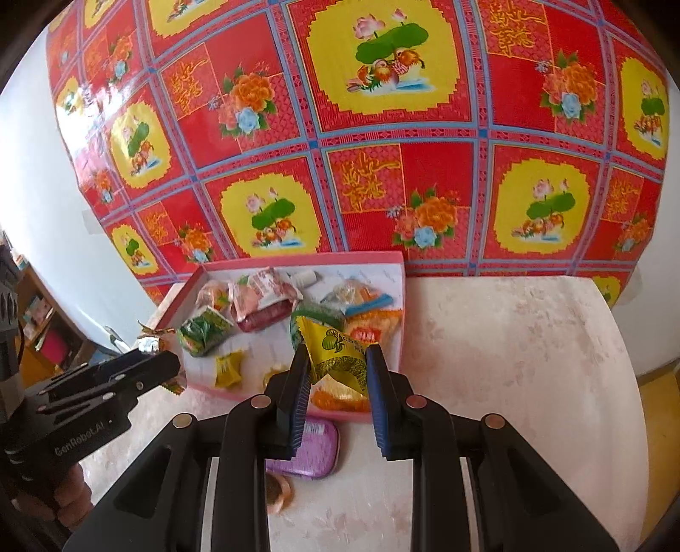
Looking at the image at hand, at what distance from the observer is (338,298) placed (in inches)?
9.78

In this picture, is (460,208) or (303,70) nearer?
(303,70)

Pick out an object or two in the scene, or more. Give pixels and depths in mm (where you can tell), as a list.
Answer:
- small round wrapped sweet [276, 490]: 138 mm
- yellow snack packet [337, 352]: 111 mm
- shelf [38, 322]
- purple tin [312, 447]: 154 mm
- pale tablecloth [510, 382]: 168 mm

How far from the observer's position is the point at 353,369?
4.55 inches

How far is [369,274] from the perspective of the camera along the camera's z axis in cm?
29.0

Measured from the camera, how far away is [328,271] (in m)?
0.300

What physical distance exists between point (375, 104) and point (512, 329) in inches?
8.99

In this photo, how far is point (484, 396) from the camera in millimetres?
167

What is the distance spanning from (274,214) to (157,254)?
0.782 ft

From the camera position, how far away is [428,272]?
28.2cm

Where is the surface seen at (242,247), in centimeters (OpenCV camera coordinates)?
(-12.3, -4.6, 30.6)

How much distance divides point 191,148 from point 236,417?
0.886 ft

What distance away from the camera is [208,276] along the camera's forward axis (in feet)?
1.131

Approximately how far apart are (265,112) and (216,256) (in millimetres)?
205

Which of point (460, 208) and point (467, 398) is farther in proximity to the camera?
point (460, 208)

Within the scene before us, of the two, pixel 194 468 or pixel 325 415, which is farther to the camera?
pixel 325 415

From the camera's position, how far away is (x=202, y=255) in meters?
0.326

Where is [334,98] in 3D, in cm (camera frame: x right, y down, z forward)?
(-0.6, -15.1, 17.3)
